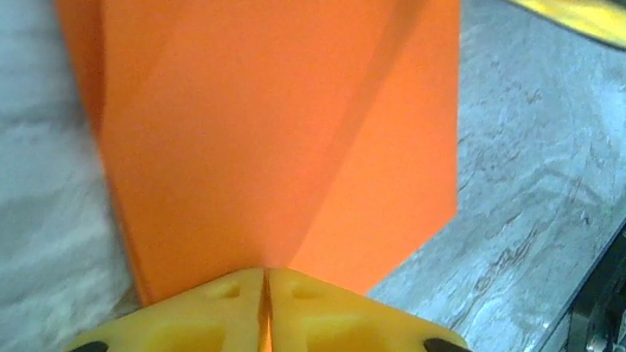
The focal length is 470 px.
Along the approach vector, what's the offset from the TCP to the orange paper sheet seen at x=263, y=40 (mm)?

9 mm

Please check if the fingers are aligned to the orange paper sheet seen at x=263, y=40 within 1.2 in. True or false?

False

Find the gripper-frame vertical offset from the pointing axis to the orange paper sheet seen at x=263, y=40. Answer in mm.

49 mm up

